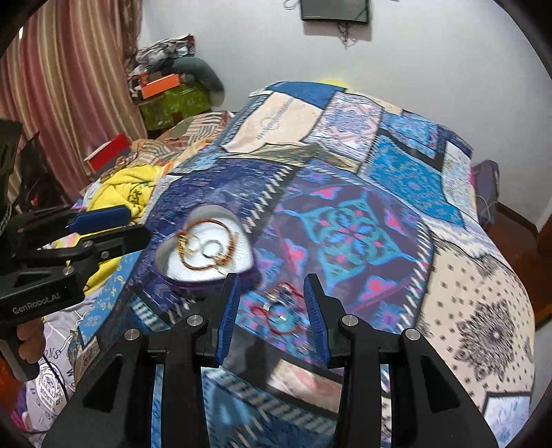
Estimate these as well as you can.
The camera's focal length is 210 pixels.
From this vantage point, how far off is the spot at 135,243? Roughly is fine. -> about 13 cm
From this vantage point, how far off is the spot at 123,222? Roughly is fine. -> about 15 cm
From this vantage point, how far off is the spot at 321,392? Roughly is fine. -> about 13 cm
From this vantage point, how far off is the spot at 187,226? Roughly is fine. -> about 22 cm
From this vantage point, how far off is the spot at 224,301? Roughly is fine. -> about 9 cm
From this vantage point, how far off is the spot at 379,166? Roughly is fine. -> about 43 cm
